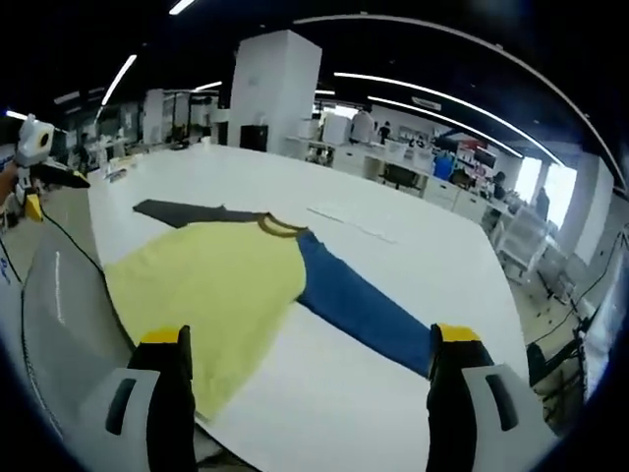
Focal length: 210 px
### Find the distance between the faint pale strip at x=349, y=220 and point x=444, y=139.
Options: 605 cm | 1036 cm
605 cm

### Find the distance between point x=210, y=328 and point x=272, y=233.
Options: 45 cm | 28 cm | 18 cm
28 cm

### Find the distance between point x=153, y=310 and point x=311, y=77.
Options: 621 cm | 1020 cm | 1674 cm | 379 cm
379 cm

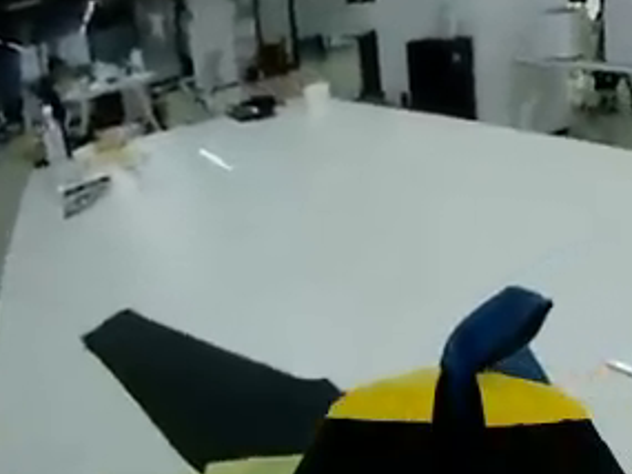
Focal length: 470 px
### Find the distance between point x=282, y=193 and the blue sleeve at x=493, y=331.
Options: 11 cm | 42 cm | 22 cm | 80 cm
80 cm

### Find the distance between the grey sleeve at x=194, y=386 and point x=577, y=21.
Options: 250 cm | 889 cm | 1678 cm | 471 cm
250 cm

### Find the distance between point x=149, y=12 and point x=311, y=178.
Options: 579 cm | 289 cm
579 cm

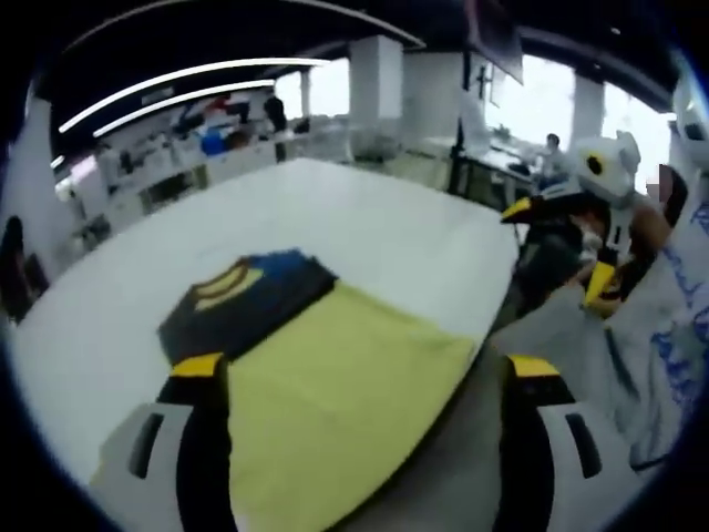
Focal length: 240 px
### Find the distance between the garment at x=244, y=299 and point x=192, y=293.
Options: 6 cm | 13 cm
13 cm

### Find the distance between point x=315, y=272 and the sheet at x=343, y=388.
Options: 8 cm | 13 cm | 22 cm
22 cm

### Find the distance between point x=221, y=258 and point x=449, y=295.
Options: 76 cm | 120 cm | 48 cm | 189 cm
48 cm

